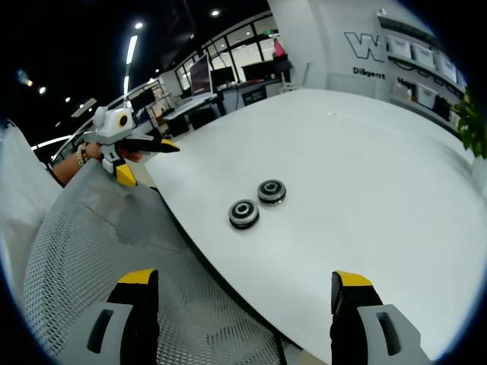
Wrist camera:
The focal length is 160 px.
**Does the small metal wheel at (244,211) have a width larger than 23 millimetres?**
yes

